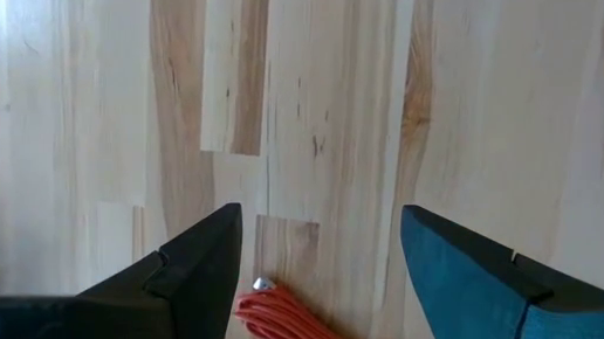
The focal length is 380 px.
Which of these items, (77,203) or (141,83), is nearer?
(141,83)

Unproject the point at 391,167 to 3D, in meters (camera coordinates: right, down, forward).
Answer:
(0.054, -0.001, 0.233)

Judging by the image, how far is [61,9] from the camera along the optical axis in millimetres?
274

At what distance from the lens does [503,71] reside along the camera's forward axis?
212mm

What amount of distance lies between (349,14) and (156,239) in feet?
0.680

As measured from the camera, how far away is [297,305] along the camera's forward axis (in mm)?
251

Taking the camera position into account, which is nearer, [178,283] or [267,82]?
[178,283]

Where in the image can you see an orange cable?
(300, 330)

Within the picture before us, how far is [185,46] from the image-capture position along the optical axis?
0.254m

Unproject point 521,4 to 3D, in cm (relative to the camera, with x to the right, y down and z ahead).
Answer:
(11.8, -8.9, 20.5)

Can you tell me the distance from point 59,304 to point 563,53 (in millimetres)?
246

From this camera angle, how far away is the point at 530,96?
21.1cm

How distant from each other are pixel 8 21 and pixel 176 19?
0.153m

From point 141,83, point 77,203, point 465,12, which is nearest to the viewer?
point 465,12

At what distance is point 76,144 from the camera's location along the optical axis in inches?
11.28

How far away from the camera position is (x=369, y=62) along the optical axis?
0.748ft

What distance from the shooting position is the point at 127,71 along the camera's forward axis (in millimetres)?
268

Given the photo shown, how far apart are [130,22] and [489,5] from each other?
0.233 metres
